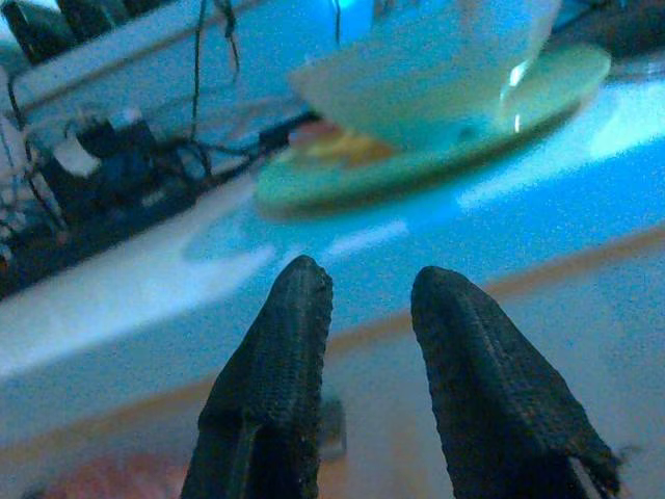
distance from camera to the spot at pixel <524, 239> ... 157 mm
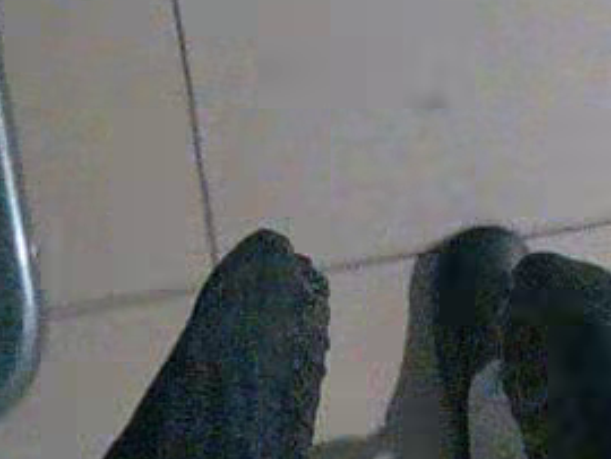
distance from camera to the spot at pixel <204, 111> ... 631 mm
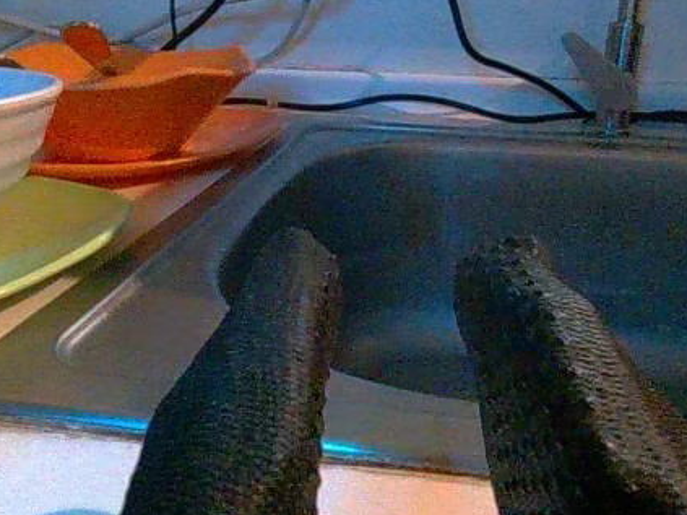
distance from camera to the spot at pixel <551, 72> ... 502 mm
